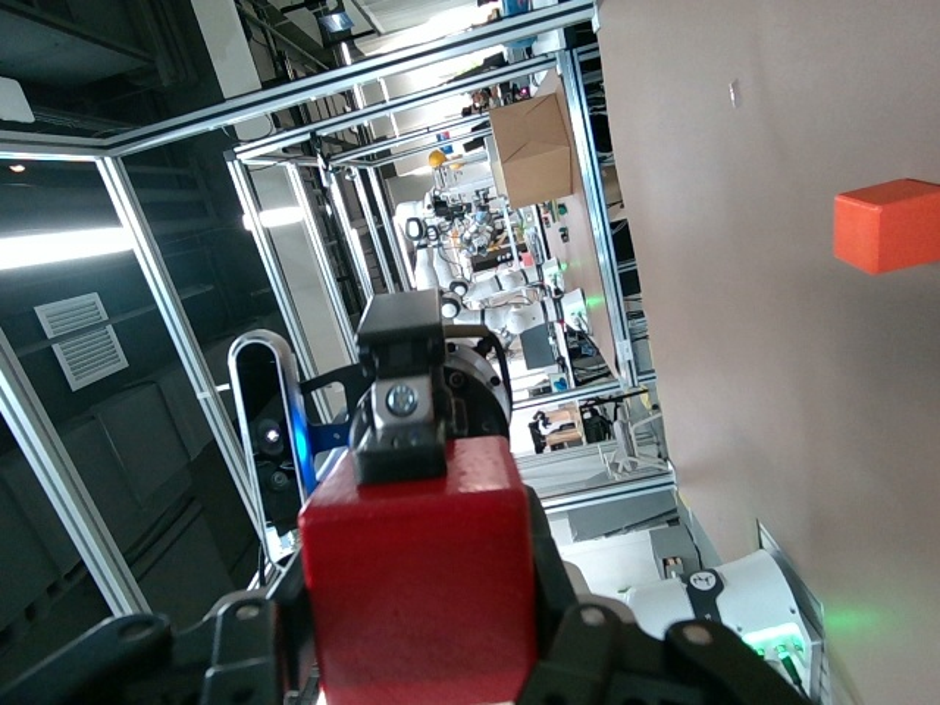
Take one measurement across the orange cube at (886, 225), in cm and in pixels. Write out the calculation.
Actual size ~ 6.5 cm
Edges: (886, 182), (886, 272)
Apparent size = 272 - 182 = 90 px
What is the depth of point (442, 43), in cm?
128.1
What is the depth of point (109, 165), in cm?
129.2
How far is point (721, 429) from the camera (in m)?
0.99
